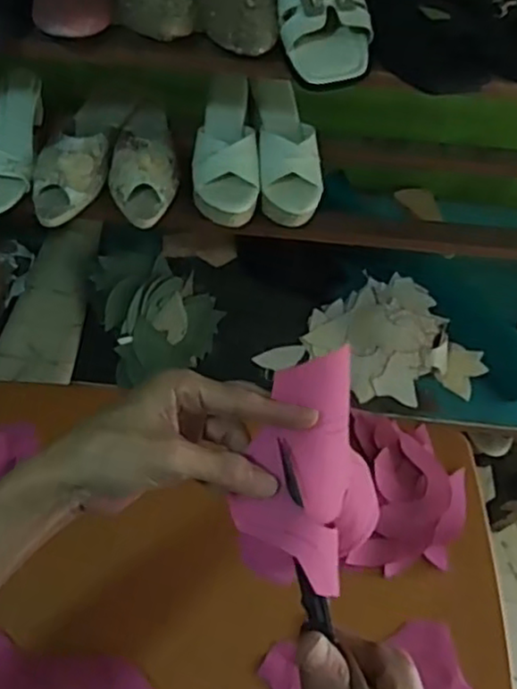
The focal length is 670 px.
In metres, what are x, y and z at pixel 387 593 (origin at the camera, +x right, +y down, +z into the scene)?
(0.150, 0.299, 0.818)

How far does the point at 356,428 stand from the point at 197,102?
1.604 feet

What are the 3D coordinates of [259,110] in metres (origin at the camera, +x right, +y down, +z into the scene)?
(-0.004, -0.300, 0.870)

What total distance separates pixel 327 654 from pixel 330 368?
0.540 feet

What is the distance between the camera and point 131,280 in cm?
97.3

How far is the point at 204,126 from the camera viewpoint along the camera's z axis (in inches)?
33.74

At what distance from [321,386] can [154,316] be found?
2.023 ft

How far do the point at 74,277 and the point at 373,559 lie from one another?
22.16 inches

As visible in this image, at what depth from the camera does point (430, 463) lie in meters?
0.862

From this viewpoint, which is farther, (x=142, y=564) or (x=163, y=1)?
(x=142, y=564)

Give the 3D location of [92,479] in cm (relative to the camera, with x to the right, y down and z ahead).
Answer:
(-9.4, 7.6, 36.1)

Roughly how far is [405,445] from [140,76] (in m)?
0.597

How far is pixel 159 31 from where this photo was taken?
611 millimetres

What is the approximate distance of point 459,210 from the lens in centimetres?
125.9

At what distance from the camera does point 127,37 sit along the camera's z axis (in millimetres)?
665

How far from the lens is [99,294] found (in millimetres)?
973

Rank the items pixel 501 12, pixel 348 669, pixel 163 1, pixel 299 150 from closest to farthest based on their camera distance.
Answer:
pixel 348 669 < pixel 163 1 < pixel 501 12 < pixel 299 150

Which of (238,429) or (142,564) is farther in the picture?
(142,564)

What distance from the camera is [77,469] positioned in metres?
0.360

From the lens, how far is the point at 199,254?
111.8 cm

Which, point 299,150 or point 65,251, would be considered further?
point 65,251

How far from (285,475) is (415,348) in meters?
0.666

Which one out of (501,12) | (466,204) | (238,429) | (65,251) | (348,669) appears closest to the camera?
(348,669)
